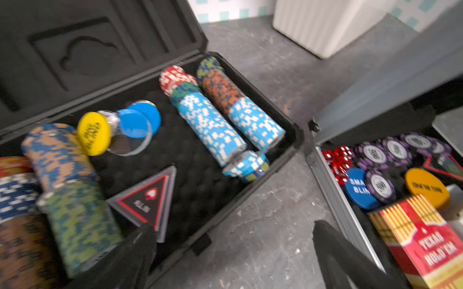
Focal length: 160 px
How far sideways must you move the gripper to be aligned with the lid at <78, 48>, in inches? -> left by 8.3 inches
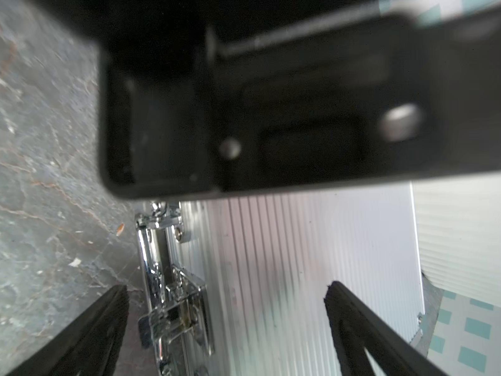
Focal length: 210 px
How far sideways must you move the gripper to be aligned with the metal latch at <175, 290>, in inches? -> left by 0.9 inches
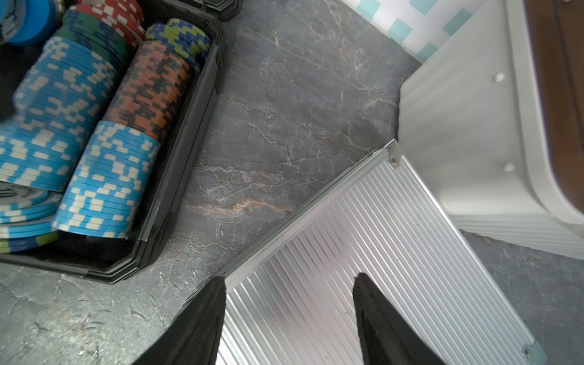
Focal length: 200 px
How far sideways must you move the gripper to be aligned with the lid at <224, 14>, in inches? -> left by 2.5 inches
